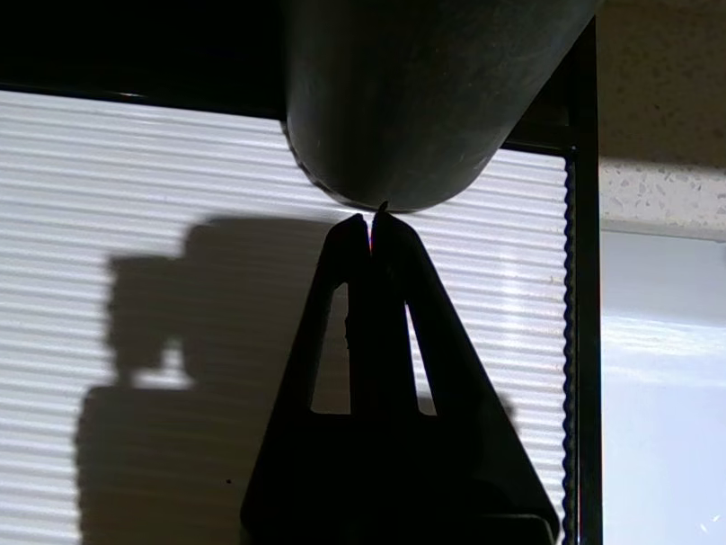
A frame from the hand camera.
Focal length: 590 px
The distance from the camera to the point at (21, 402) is 0.15m.
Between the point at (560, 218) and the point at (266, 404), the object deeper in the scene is the point at (560, 218).
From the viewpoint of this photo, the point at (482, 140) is 0.14m away.
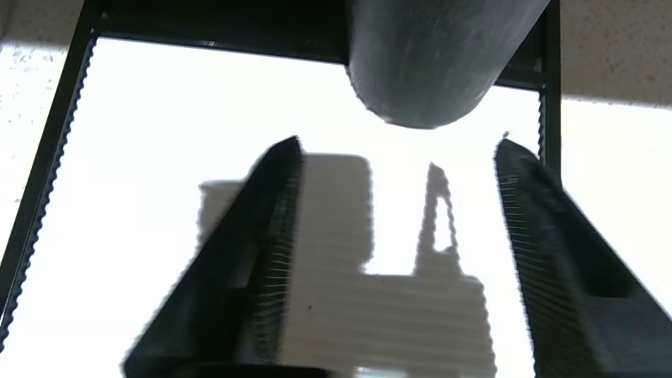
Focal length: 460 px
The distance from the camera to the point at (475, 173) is 0.19m.
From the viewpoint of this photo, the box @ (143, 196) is 0.19m away.
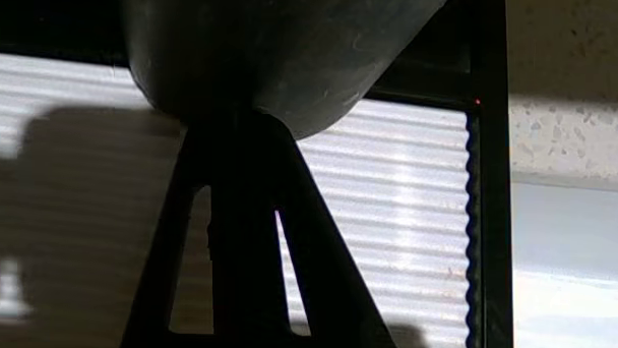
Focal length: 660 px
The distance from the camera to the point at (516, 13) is 0.26m.
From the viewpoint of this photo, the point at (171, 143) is 0.15m away.
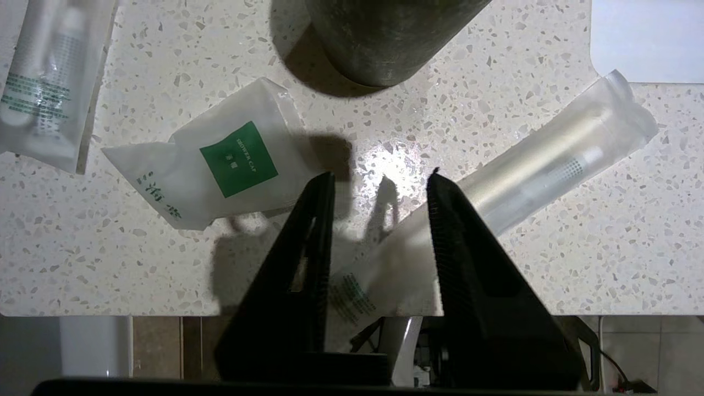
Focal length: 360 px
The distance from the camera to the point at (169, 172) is 0.15m.
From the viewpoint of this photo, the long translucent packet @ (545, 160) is 0.18m away.
